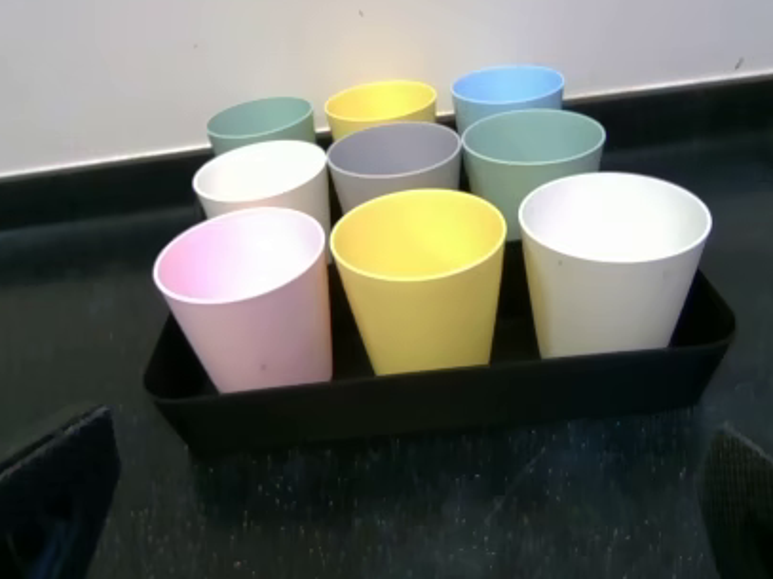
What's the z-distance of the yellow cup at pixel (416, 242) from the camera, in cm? 29.7 cm
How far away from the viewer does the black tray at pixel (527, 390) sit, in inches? 10.5 in
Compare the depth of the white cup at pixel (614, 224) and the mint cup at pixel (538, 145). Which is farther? the mint cup
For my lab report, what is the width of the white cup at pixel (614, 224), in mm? 66 mm
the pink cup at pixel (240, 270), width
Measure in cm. 6.6 cm
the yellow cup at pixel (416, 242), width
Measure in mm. 64 mm
